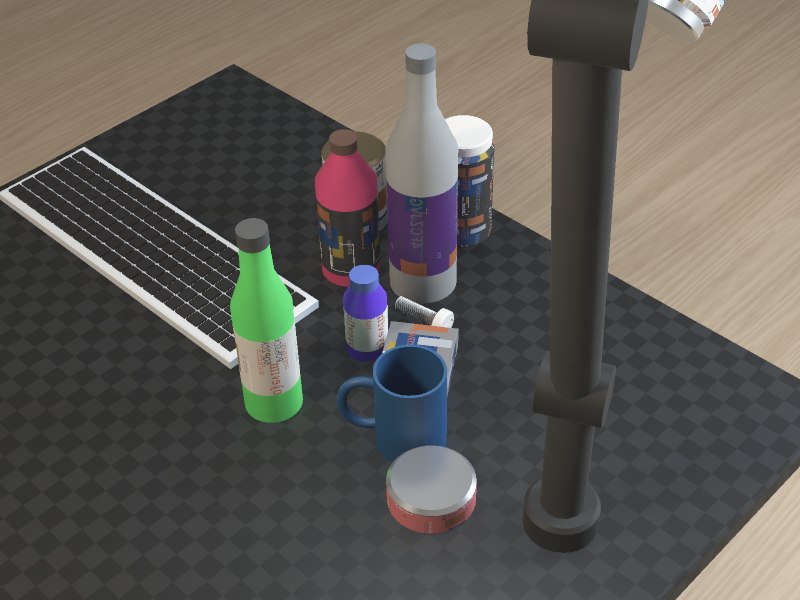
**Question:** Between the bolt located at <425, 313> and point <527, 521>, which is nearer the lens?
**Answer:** Point <527, 521>.

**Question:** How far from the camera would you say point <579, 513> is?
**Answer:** 1149mm.

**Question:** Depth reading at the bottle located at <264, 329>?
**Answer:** 1196mm.

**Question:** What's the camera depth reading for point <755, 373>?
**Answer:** 1322mm.

